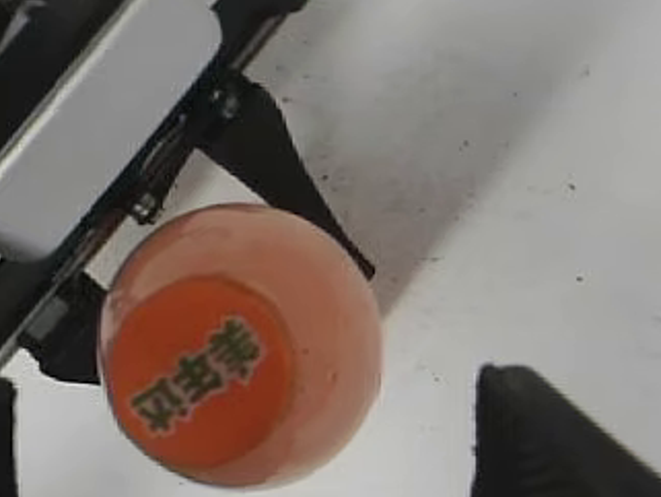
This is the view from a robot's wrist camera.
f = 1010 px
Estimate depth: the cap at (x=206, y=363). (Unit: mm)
About 152 millimeters.

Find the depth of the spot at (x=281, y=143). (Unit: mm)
About 292 millimeters.

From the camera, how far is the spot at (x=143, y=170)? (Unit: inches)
About 10.2 inches.

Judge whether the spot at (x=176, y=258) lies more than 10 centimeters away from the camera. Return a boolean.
True

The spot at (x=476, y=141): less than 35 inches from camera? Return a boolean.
True

